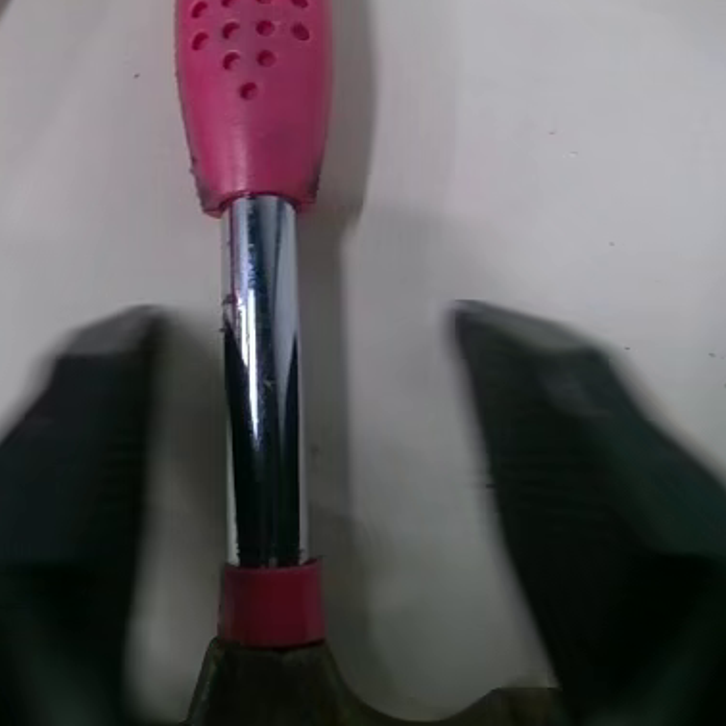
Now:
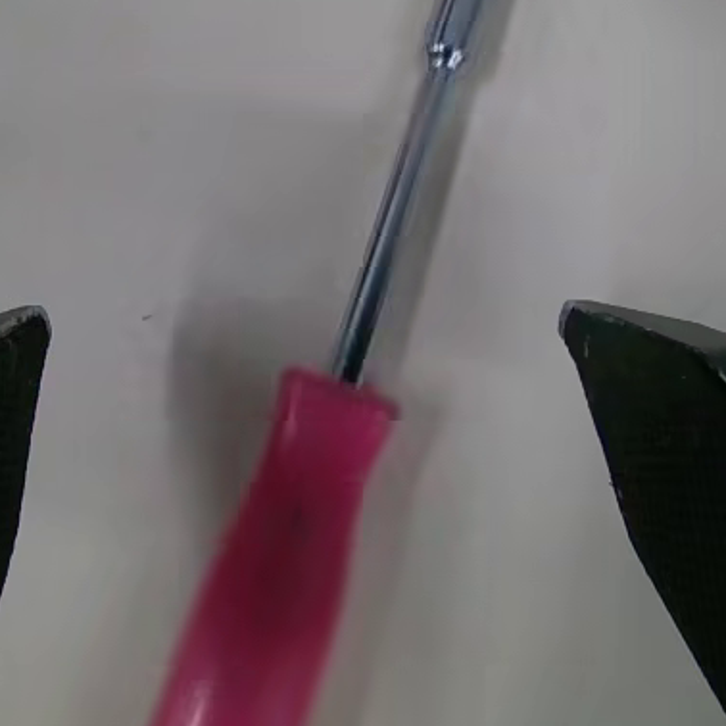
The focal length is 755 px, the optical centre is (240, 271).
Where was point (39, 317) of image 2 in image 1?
on the gripper
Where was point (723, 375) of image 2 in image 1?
on the gripper
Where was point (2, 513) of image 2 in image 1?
on the gripper
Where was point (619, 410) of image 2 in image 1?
on the gripper
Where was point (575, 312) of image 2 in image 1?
on the gripper
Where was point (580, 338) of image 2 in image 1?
on the gripper
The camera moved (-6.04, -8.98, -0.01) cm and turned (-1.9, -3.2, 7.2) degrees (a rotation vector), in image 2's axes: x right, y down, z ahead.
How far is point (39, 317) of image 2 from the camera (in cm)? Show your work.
In image 1: it moves with the camera, so can't triangulate
Estimated depth ≈ 9.7 cm
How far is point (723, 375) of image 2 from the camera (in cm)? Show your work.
In image 1: it moves with the camera, so can't triangulate
Estimated depth ≈ 6.9 cm
